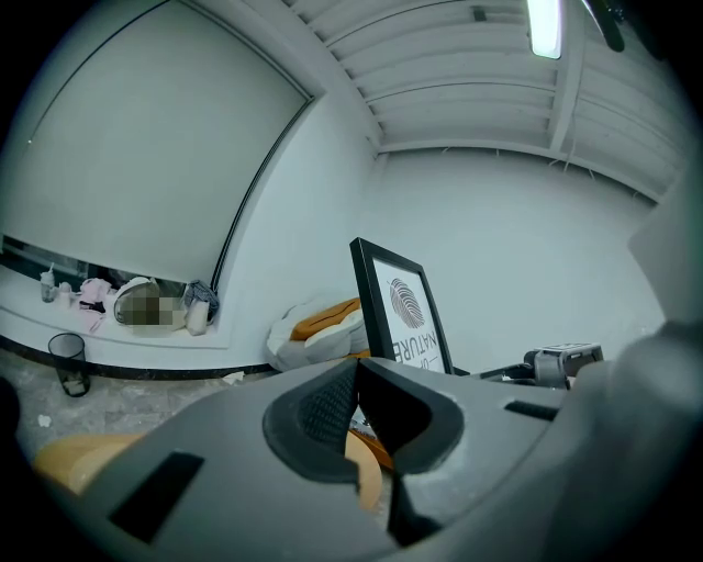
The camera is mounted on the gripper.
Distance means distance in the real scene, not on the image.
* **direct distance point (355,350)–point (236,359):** 93 cm.
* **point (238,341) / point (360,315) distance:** 93 cm.
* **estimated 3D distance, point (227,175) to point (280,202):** 46 cm.
